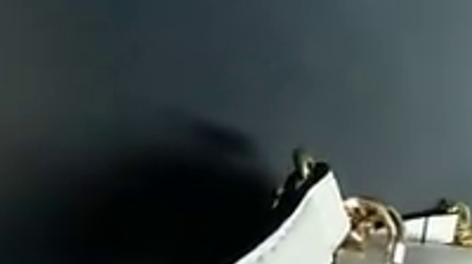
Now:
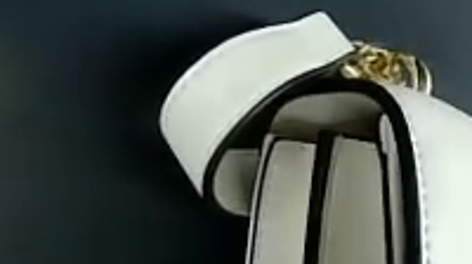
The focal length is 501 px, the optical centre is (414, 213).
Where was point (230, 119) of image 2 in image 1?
moved
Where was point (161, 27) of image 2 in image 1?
moved
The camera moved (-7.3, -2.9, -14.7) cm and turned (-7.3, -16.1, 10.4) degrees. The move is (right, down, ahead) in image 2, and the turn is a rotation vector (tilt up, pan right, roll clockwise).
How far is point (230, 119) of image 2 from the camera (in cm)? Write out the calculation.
Same point in image 1: it moved, so can't triangulate
Depth ≈ 11.5 cm
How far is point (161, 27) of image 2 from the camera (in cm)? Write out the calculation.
Same point in image 1: it moved, so can't triangulate
Depth ≈ 11.7 cm
